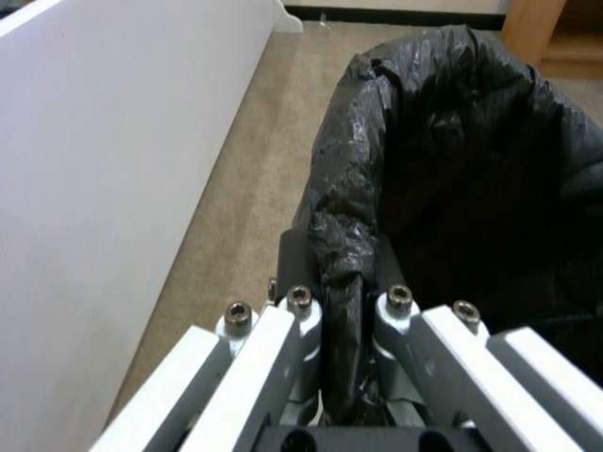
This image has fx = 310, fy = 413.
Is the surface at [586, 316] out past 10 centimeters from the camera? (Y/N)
Y
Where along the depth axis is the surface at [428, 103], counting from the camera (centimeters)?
The surface at [428, 103] sits about 14.9 centimeters away.
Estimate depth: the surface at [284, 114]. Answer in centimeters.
It's roughly 99.7 centimeters from the lens.
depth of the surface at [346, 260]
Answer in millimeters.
Somewhere near 102 millimeters.
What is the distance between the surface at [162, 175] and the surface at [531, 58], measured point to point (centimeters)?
Roughly 128.9 centimeters.
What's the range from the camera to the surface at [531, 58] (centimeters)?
Around 111.7 centimeters.
